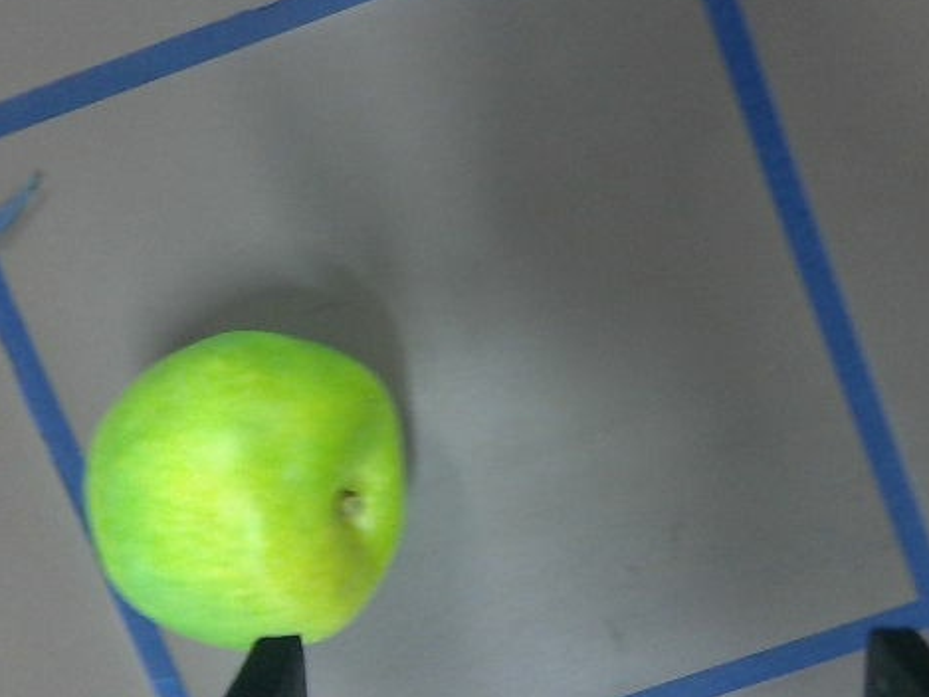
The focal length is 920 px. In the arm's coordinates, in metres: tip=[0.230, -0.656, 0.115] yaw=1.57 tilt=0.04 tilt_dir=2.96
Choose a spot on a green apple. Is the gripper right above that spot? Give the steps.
Green apple: pixel (246, 488)
Spot straight below the gripper: (549, 477)
Error right in the image ≈ -0.076 m
Error up in the image ≈ 0.014 m
Image right, in the arm's axes = (cos(yaw), sin(yaw)) = (cos(1.57), sin(1.57)) = (0.001, 1.000)
Image up, in the arm's axes = (-sin(yaw), cos(yaw)) = (-1.000, 0.001)
Move = error right · image right + error up · image up = -0.076 · (0.001, 1.000) + 0.014 · (-1.000, 0.001) = (-0.014, -0.076) m
Goal = tip + move = (0.230, -0.656) + (-0.014, -0.076) = (0.216, -0.732) m
Distance to move = √((-0.014)² + (-0.076)²) = 0.077 m
Lined up (within 0.02 m)? 0.077 ≥ 0.02, so no
